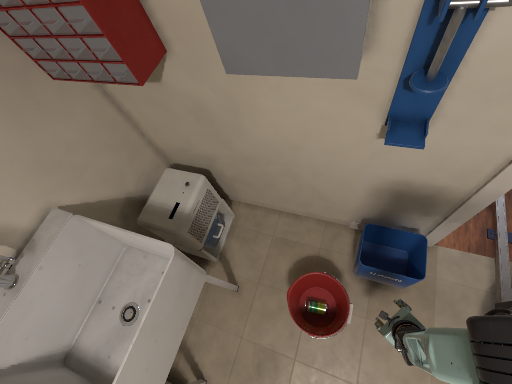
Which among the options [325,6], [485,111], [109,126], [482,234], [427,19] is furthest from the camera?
[482,234]

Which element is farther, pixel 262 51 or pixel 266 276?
pixel 266 276

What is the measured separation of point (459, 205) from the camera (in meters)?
1.029

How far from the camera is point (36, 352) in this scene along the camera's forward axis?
0.926 meters

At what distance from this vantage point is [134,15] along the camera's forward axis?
2.237ft

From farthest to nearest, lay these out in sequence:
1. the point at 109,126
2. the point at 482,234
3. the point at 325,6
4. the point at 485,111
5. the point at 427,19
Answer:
the point at 482,234, the point at 109,126, the point at 485,111, the point at 427,19, the point at 325,6

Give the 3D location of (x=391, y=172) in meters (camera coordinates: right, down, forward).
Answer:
(0.527, -0.076, 0.989)

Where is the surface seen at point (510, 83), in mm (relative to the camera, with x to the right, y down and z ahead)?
(575, -245, 574)

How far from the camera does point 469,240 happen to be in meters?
1.406

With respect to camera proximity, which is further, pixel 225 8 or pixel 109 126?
pixel 109 126

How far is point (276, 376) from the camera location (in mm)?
1302

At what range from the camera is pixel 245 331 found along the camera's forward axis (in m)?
1.429

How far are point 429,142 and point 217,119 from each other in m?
0.761

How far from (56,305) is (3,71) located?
0.828 meters

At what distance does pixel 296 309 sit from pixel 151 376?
0.749m

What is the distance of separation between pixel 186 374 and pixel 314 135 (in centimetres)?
142.1

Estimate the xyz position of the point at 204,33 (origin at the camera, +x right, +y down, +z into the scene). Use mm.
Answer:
(-145, -445, 714)

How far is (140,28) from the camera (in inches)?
27.81

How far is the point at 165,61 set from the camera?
0.856m

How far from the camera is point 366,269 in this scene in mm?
1242

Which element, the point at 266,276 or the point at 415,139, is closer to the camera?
the point at 415,139

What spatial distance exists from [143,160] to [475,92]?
140.6cm

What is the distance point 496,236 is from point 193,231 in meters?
1.609
